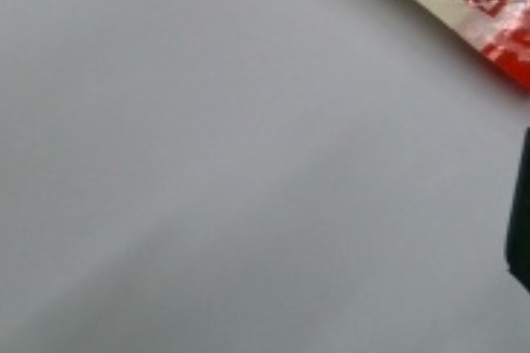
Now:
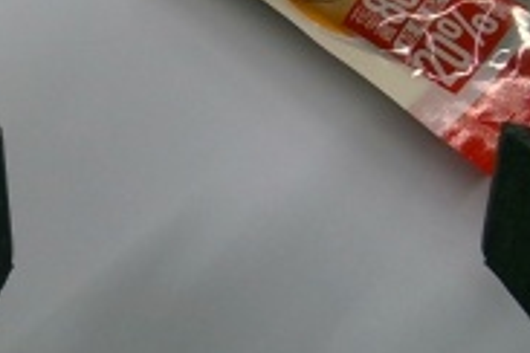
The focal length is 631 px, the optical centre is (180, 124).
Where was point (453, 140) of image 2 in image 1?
[491, 54]
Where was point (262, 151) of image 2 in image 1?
[323, 61]
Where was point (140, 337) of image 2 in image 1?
[222, 204]
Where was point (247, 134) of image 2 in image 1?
[310, 46]
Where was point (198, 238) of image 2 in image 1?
[270, 128]
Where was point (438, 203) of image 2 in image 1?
[475, 107]
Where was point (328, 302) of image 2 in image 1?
[382, 181]
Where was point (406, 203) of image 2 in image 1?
[448, 106]
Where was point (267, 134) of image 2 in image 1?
[328, 47]
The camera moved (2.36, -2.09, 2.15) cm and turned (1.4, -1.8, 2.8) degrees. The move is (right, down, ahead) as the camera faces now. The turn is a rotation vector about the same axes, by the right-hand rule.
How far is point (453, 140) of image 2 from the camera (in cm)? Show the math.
Match in image 1: (491, 54)
Lens distortion: small
With the camera's turn undone = (491, 54) rotated by (-1.4, 1.8, -2.8) degrees = (512, 53)
Parallax in y = 53 - 140 = -87 px
Pixels from centre = 53 - 124 = -71 px
Depth = (focal length · move down - pixels from centre · move ahead) / parallax = (631 · (-2.09) - (-71) · 2.15) / (-87) = (-1318.79 - (-152.65)) / (-87) = -1166.14 / (-87) = 13.4 cm
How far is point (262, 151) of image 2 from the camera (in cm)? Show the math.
Match in image 1: (323, 61)
Lens distortion: small
With the camera's turn undone = (323, 61) rotated by (-1.4, 1.8, -2.8) degrees = (341, 69)
Parallax in y = 69 - 151 = -82 px
Pixels from centre = 69 - 124 = -55 px
Depth = (focal length · move down - pixels from centre · move ahead) / parallax = (631 · (-2.09) - (-55) · 2.15) / (-82) = (-1318.79 - (-118.25)) / (-82) = -1200.54 / (-82) = 14.6 cm
